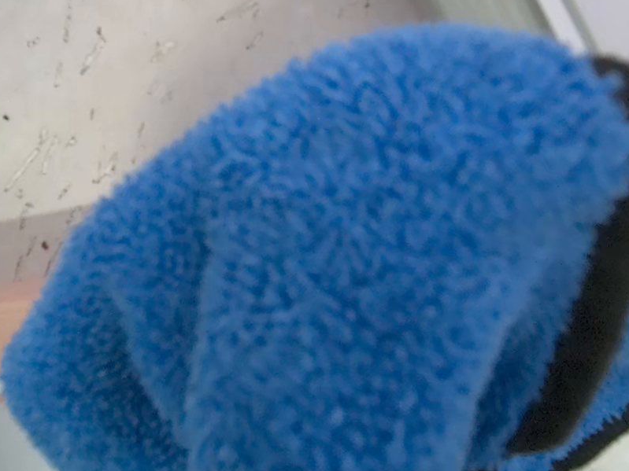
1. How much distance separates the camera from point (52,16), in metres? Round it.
Around 0.13 m
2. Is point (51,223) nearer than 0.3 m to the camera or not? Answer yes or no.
Yes
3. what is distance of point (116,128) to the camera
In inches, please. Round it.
Around 5 in
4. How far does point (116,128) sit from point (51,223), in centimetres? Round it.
Around 3 cm
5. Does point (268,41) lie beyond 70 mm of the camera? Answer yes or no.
Yes
